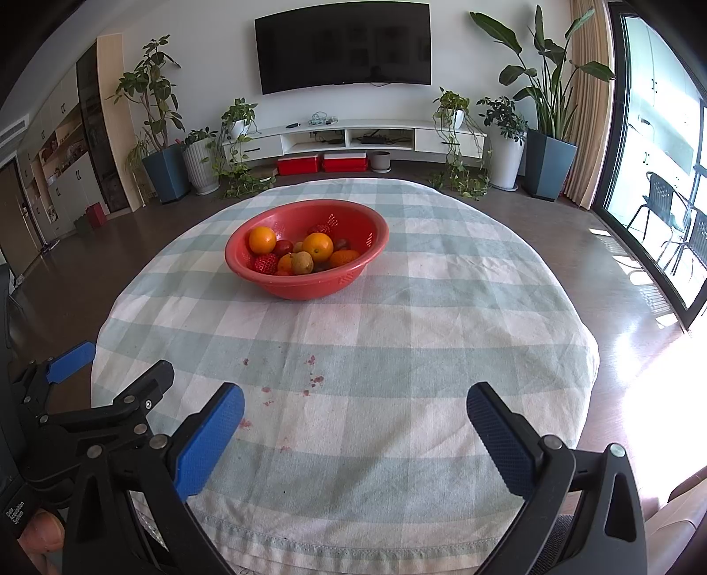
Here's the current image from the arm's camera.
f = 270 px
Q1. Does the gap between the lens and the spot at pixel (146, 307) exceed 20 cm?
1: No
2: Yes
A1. 2: Yes

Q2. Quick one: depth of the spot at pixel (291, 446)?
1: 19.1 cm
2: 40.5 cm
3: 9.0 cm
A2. 1: 19.1 cm

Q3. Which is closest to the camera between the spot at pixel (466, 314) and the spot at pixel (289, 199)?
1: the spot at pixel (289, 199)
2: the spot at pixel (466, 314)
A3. 2: the spot at pixel (466, 314)

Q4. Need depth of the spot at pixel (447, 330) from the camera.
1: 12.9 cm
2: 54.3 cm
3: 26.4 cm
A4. 3: 26.4 cm

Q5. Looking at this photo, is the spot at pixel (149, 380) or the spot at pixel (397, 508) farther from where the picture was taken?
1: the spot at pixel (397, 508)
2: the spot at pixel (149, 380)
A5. 1: the spot at pixel (397, 508)

